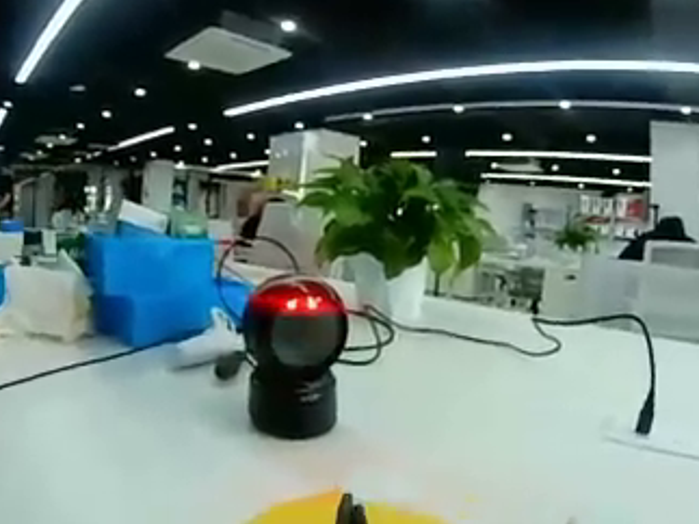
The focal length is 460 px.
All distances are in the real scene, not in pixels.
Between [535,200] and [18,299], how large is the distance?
501.7 cm

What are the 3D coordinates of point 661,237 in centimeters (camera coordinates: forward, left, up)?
(236.7, -192.8, 17.3)

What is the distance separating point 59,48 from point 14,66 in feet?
2.42

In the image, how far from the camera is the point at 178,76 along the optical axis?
4879 millimetres

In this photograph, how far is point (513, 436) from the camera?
0.40 metres

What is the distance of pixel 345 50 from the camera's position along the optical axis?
4140 millimetres

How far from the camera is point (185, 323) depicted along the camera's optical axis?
0.62 m

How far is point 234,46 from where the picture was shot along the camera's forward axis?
3827 mm

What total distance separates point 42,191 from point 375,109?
4842mm

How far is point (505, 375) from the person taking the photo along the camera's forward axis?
575 mm

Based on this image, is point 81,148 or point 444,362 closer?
point 444,362

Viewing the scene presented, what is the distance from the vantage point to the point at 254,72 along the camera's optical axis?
4.70 m

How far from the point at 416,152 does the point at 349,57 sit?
152.6cm

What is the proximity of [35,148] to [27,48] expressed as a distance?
232.6 cm

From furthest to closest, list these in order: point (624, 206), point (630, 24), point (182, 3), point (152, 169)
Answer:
point (152, 169)
point (624, 206)
point (182, 3)
point (630, 24)

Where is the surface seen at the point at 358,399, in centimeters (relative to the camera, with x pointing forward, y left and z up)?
(48.3, -0.9, -14.9)

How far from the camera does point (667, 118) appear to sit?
414.3cm

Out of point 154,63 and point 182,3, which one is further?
point 154,63

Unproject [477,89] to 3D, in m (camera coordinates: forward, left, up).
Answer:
(4.609, -1.373, 1.888)

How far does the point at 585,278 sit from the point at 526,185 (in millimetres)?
4143

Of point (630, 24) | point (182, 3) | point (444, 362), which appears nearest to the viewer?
point (444, 362)

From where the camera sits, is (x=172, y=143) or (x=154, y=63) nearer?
(x=154, y=63)

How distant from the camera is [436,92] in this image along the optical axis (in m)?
4.75
